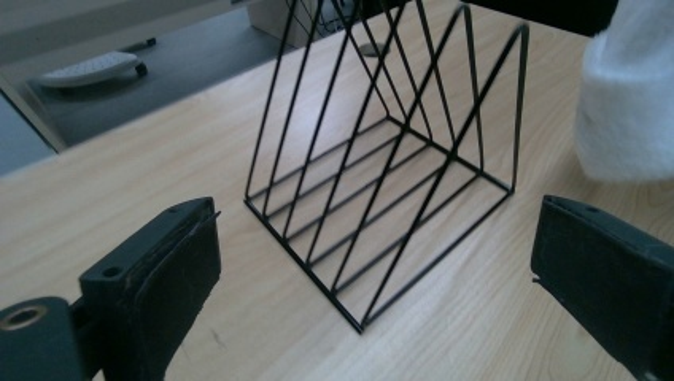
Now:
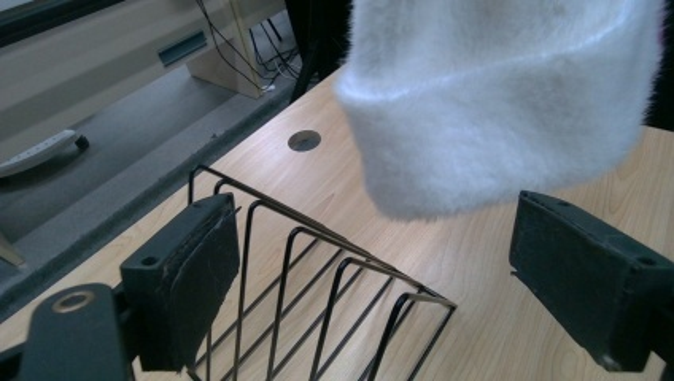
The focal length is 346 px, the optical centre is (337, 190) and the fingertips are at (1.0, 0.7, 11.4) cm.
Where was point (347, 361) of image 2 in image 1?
[398, 216]
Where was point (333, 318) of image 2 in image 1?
[385, 184]
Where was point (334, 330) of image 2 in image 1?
[386, 194]
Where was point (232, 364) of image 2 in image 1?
[293, 197]
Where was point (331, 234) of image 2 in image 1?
[395, 116]
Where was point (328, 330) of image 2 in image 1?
[379, 193]
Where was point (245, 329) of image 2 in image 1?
[309, 173]
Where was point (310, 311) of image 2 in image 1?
[365, 176]
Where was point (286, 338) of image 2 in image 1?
[344, 190]
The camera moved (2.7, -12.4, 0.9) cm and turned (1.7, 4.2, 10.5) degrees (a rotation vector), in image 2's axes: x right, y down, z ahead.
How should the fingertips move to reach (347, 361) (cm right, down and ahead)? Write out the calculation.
In image 1: (398, 216)
Lens distortion: small
Without the rotation = (398, 216) rotated by (-1.7, -4.2, -10.5) degrees = (377, 217)
Shift in y = 217 − 361 = -144 px
Pixels from centre = 217 − 190 = 27 px
Depth = (focal length × move down − pixels from centre × move ahead) ÷ shift = (346 × (-12.4) − 27 × 0.9) ÷ (-144) = (-4290.4 − 24.3) ÷ (-144) = -4314.7 ÷ (-144) = 30.0 cm
Right of the camera = (x − centre x) × depth ÷ focal length = (347 − 337) × 30.0 ÷ 346 = 0.9 cm
Down from the camera = (y − centre y) × depth ÷ focal length = (361 − 190) × 30.0 ÷ 346 = 14.8 cm
From the fingertips = (right, down, depth) − fingertips = (0.9, 14.8, 30.0) − (1.0, 0.7, 11.4) = (-0.1, 14.1, 18.6) cm
Would closing now pinch that exact spot? no
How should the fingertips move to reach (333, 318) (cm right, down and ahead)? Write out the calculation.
In image 1: (385, 184)
Lens distortion: small
Without the rotation = (385, 184) rotated by (-1.7, -4.2, -10.5) degrees = (359, 188)
Shift in y = 188 − 318 = -130 px
Pixels from centre = 188 − 190 = -2 px
Depth = (focal length × move down − pixels from centre × move ahead) ÷ shift = (346 × (-12.4) − (-2) × 0.9) ÷ (-130) = (-4290.4 − (-1.8)) ÷ (-130) = -4288.6 ÷ (-130) = 33.0 cm
Right of the camera = (x − centre x) × depth ÷ focal length = (333 − 337) × 33.0 ÷ 346 = -0.4 cm
Down from the camera = (y − centre y) × depth ÷ focal length = (318 − 190) × 33.0 ÷ 346 = 12.2 cm
From the fingertips = (right, down, depth) − fingertips = (-0.4, 12.2, 33.0) − (1.0, 0.7, 11.4) = (-1.4, 11.5, 21.6) cm
Would closing now pinch that exact spot? no
